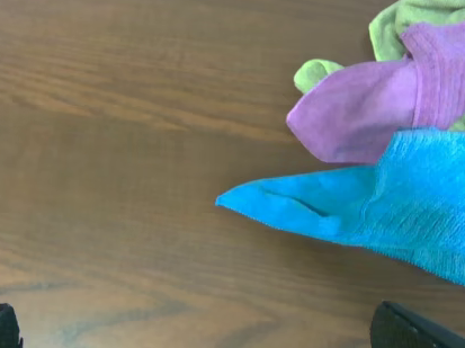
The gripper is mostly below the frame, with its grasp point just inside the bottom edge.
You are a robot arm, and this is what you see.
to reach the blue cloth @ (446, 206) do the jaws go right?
Yes
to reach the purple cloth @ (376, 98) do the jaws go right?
Yes
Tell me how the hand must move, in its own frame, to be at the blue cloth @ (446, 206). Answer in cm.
Right by 23.6 centimeters, down by 7.5 centimeters, forward by 23.1 centimeters
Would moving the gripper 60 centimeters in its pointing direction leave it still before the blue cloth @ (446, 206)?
No
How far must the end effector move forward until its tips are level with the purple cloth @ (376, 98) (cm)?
28.3 centimeters
